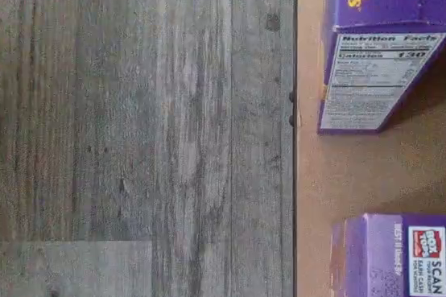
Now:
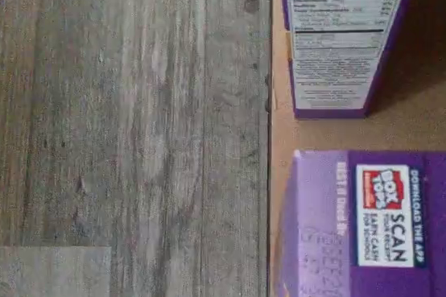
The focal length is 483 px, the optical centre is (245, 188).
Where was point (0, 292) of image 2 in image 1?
[53, 282]
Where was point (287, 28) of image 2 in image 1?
[326, 83]
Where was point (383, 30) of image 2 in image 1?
[402, 86]
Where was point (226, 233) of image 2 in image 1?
[253, 229]
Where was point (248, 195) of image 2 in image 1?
[272, 196]
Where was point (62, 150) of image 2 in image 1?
[105, 155]
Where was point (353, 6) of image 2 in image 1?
[381, 74]
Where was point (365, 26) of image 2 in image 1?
[389, 83]
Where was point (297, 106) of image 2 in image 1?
[321, 127]
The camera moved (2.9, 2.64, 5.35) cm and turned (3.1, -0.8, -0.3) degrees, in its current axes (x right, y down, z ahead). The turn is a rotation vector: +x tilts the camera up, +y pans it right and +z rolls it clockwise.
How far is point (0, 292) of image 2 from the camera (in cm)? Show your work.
Same point in image 1: (53, 282)
Lens distortion: small
Corrected for the turn = (53, 282) rotated by (-3.1, 0.8, 0.3) degrees = (58, 308)
Disparity in x = 58 − 0 = 58 px
Pixels from centre = 58 − 245 = -187 px
Depth = (focal length × move right − pixels from centre × move ahead) ÷ disparity = (483 × 2.9 − (-187) × 5.35) ÷ 58 = (1400.7 − (-1000.45)) ÷ 58 = 2401.15 ÷ 58 = 41.4 cm
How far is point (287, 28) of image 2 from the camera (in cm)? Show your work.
Same point in image 1: (326, 83)
Lens distortion: small
Corrected for the turn = (326, 83) rotated by (-3.1, 0.8, 0.3) degrees = (333, 110)
Disparity in y = 110 − 28 = 82 px
Pixels from centre = 110 − 188 = -78 px
Depth = (focal length × move down − pixels from centre × move ahead) ÷ disparity = (483 × 2.64 − (-78) × 5.35) ÷ 82 = (1275.12 − (-417.3)) ÷ 82 = 1692.42 ÷ 82 = 20.6 cm
